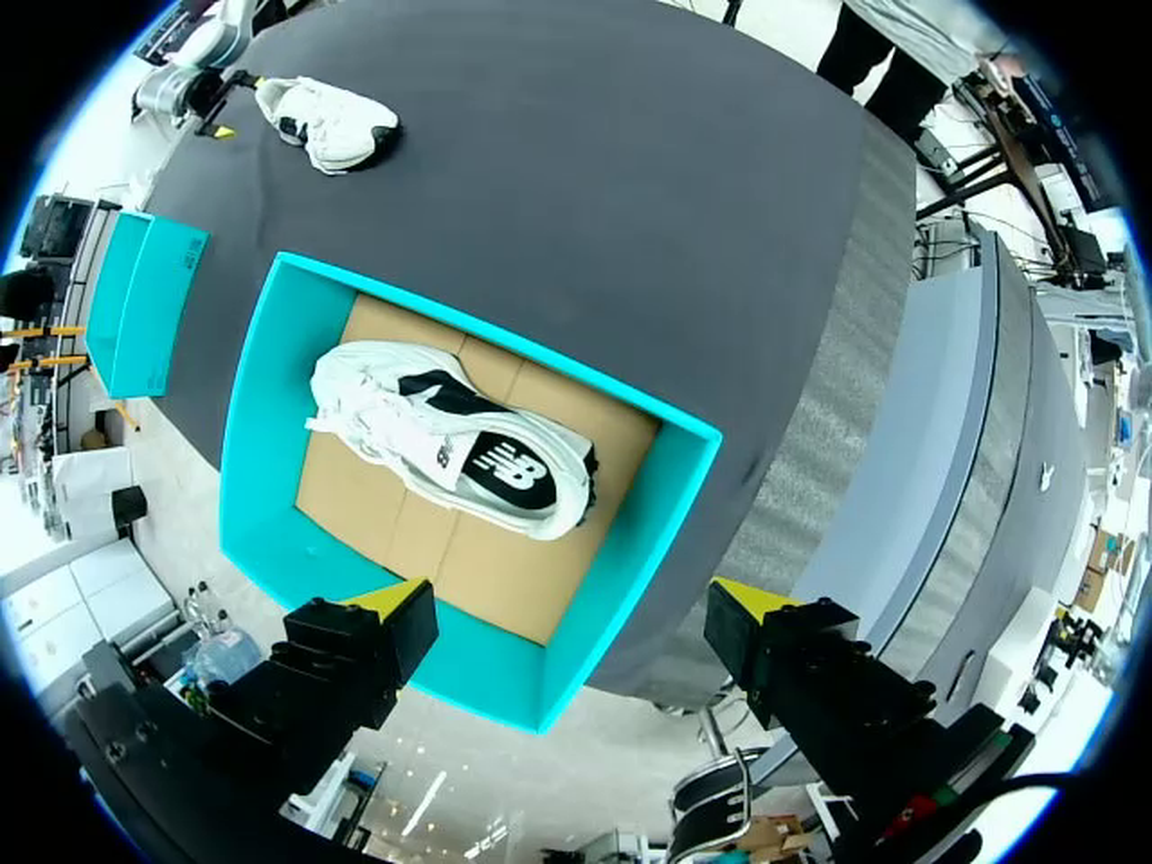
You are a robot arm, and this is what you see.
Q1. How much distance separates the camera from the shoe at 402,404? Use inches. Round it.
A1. 11 in.

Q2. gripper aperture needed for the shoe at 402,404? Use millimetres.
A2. 92 mm.

